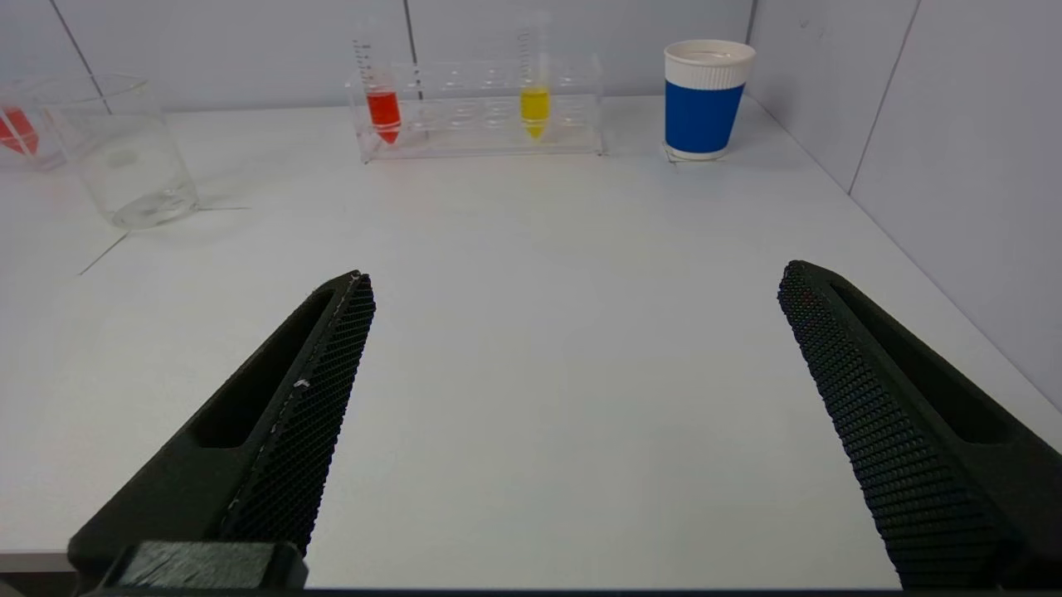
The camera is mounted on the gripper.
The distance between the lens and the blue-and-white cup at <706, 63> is 446 mm.
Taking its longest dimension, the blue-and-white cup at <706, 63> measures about 107 mm.
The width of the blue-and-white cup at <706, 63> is 63 mm.
